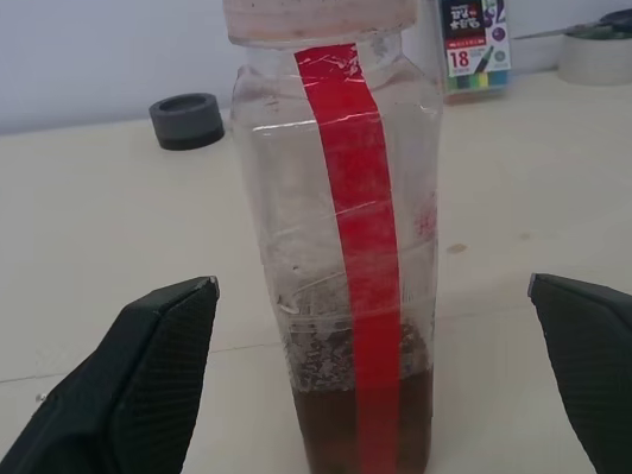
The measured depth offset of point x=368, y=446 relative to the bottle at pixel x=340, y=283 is 2.6 cm.
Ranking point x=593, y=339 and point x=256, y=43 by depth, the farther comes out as point x=256, y=43.
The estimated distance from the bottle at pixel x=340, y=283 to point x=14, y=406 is 17.6 cm.
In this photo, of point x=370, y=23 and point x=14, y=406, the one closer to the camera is point x=370, y=23.
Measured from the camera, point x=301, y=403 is 13.6 cm away.
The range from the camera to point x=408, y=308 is 12.1 cm.
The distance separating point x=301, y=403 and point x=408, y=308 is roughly 4.4 cm.
